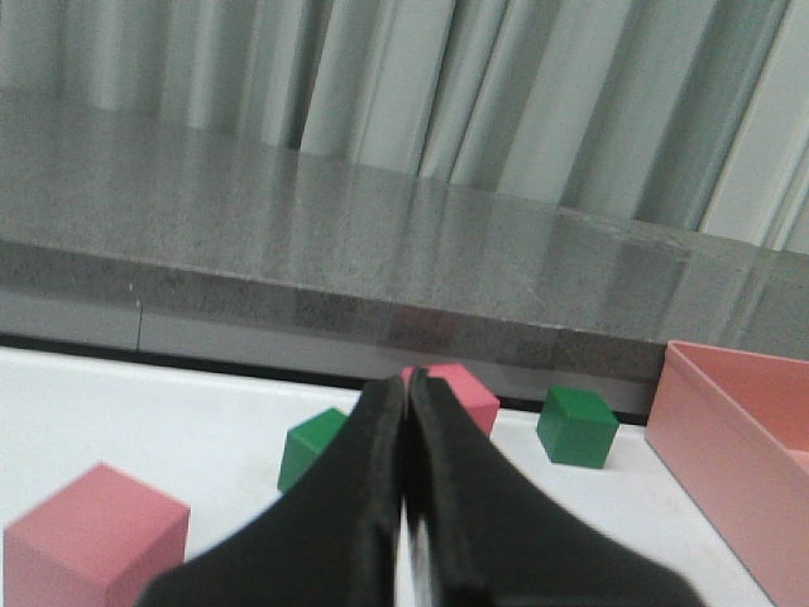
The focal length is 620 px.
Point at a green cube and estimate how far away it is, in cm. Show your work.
Location: (577, 426)
Edges: (564, 463), (589, 391)
Size in the image = sqrt((589 - 564)^2 + (463 - 391)^2) = 76 px
True size ≈ 7.0 cm
Distance from the camera = focal length * true size / size in the image = 620 * 7.0 / 76 = 57.1 cm
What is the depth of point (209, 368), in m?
0.579
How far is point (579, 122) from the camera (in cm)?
118.2
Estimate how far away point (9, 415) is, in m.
0.454
